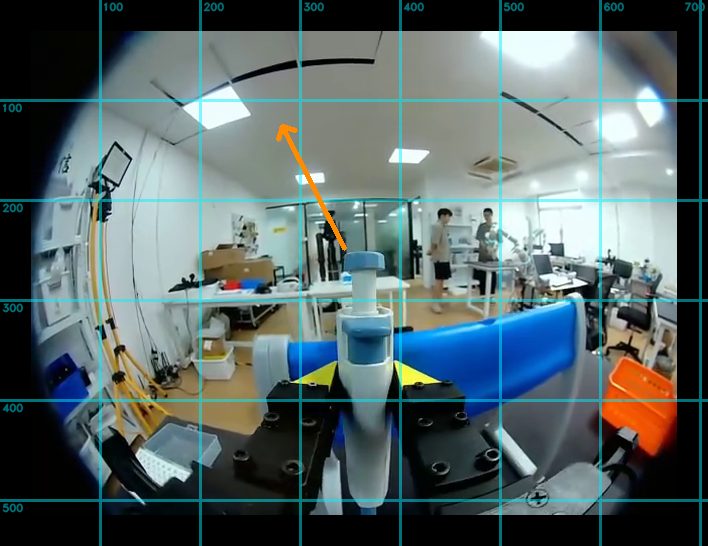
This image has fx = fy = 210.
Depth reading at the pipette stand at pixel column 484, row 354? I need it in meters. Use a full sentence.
As far as I can tell, the pipette stand at pixel column 484, row 354 is 0.12 m from the camera.
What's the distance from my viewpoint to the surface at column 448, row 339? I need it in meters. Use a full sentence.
In this image, the depth of the surface at column 448, row 339 is roughly 0.12 m.
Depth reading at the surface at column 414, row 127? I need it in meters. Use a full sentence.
The surface at column 414, row 127 sits 2.22 m from the camera.
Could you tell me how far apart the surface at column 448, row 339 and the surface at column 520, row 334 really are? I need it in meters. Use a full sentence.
Going straight from the surface at column 448, row 339 to the surface at column 520, row 334 covers 0.07 m.
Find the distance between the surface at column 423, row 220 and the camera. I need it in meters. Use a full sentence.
The depth of the surface at column 423, row 220 is 4.71 m.
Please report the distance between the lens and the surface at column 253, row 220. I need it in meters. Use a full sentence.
The image puts the surface at column 253, row 220 at a depth of 4.35 m.
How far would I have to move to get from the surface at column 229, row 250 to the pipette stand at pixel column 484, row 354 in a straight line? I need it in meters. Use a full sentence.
The Euclidean distance from the surface at column 229, row 250 to the pipette stand at pixel column 484, row 354 measures 3.44 m.
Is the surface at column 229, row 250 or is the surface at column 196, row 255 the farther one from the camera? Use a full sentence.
Comparing the surface at column 196, row 255 and the surface at column 229, row 250, the more distant object is the surface at column 229, row 250.
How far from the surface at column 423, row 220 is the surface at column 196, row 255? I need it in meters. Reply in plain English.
Straight-line distance, the surface at column 196, row 255 to the surface at column 423, row 220: 4.56 m.
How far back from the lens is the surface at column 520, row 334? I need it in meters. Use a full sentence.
From the viewpoint of this photo, the surface at column 520, row 334 is 0.13 m away.
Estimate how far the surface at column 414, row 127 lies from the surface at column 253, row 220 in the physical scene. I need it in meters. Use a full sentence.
In the real scene, the surface at column 253, row 220 and the surface at column 414, row 127 are separated by 3.91 m, point to point.
